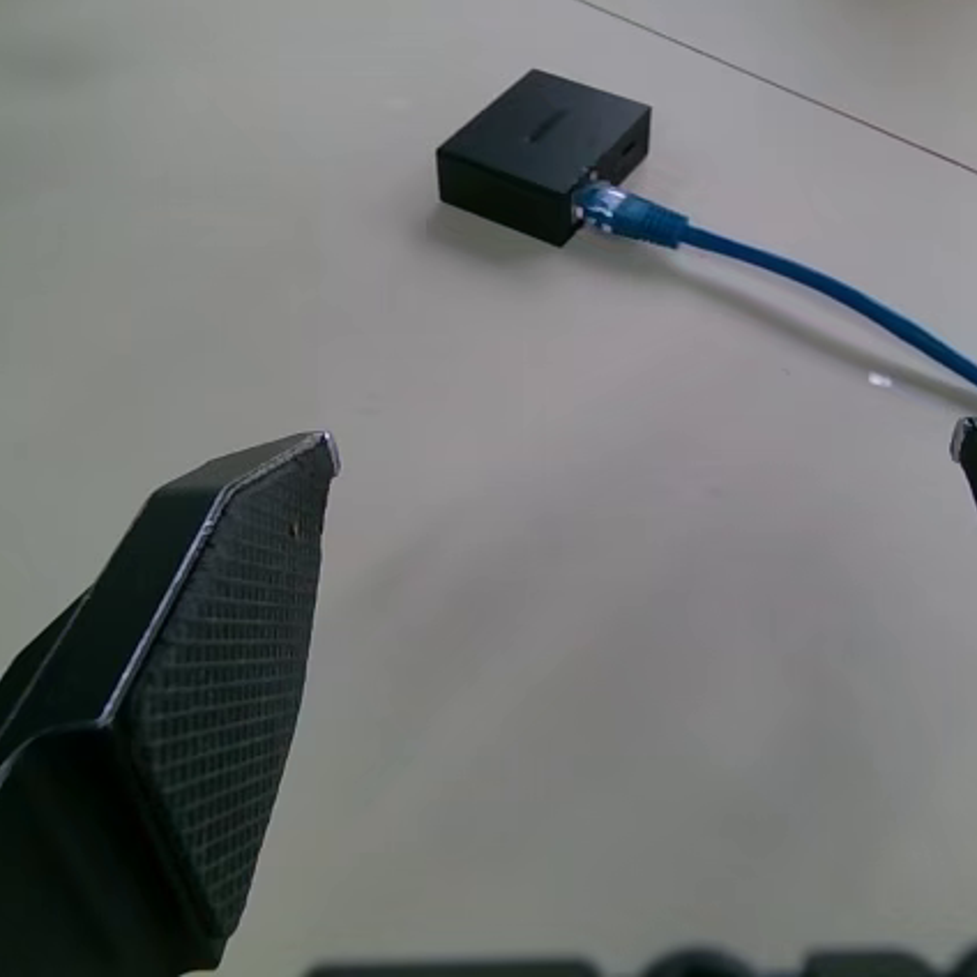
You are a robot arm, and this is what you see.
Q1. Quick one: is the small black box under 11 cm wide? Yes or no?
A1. yes

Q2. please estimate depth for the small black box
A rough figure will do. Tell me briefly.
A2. 26 cm from the camera.

